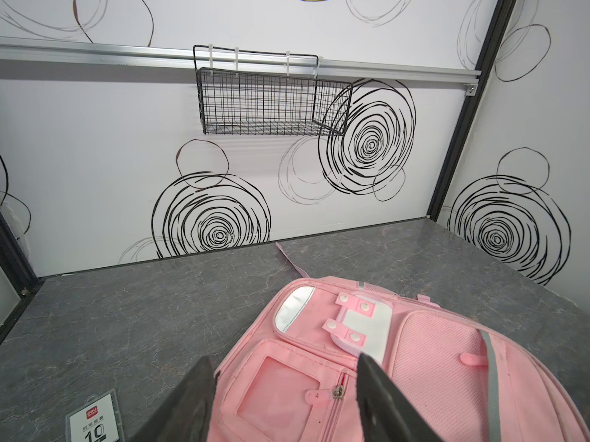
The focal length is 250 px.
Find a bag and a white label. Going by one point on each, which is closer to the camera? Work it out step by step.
Bag: at (476, 385), depth ≈ 26.0 cm
White label: at (93, 422), depth ≈ 32.2 cm
Depths: 26.0 < 32.2
Answer: bag
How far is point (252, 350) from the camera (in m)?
0.329
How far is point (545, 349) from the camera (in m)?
0.451
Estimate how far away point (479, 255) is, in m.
0.696
